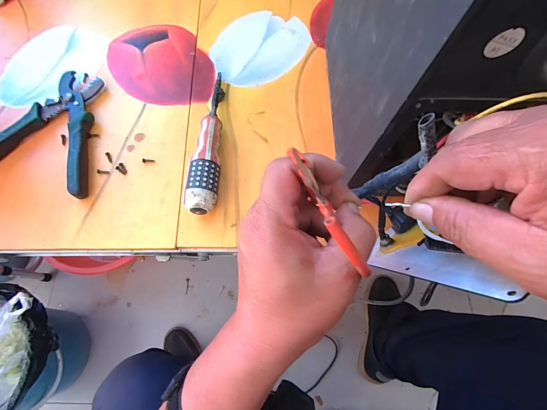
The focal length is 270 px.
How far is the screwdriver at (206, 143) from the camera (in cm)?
29.6
